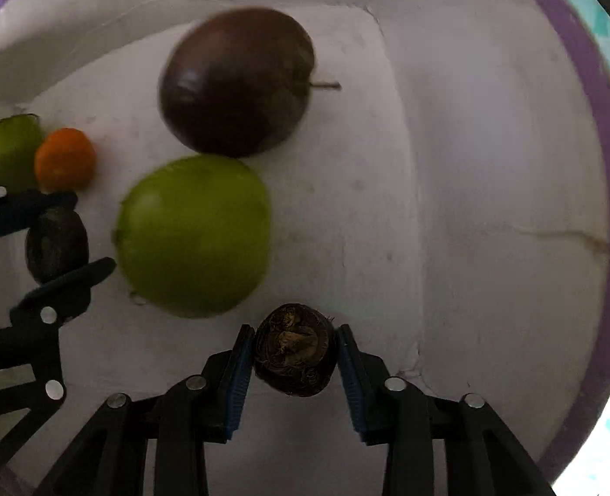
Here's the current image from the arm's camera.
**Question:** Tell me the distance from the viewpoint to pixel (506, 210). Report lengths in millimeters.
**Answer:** 73 mm

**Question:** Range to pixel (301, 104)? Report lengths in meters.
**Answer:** 0.084 m

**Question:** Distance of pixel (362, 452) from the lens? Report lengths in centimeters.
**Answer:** 14.4 cm

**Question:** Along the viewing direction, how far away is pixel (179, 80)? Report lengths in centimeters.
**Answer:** 6.4 cm

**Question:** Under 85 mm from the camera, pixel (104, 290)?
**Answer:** nope

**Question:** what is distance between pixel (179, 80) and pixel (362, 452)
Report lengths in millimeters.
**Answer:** 223 mm

